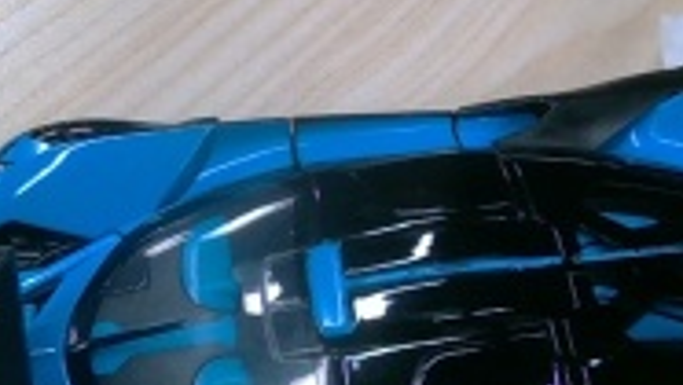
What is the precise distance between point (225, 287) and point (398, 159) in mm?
28

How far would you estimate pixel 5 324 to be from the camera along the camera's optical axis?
0.077 meters

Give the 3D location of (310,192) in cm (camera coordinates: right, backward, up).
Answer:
(-0.4, -10.0, 0.0)

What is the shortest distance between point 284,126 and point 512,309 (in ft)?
0.131

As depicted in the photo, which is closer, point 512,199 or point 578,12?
point 512,199

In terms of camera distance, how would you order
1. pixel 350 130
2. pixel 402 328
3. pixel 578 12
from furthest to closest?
pixel 578 12 > pixel 350 130 > pixel 402 328

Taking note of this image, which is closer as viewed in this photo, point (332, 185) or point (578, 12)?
point (332, 185)

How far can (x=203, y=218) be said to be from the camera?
9.9cm

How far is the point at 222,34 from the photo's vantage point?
151 mm

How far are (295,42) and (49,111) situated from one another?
0.154ft

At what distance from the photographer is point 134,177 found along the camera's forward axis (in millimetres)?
103

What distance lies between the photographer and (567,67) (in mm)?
156

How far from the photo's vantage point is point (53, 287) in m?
0.094

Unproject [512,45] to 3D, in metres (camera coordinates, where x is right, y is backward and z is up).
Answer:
(0.033, -0.157, 0.028)

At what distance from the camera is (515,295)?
92 millimetres

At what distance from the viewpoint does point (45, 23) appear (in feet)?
0.485

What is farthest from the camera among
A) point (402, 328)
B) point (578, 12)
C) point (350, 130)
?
point (578, 12)

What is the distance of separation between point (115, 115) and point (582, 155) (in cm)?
7.9

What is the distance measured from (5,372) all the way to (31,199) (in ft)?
0.093

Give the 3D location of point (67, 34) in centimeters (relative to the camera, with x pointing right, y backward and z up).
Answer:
(-5.1, -14.7, 2.9)

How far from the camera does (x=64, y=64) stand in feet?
0.472
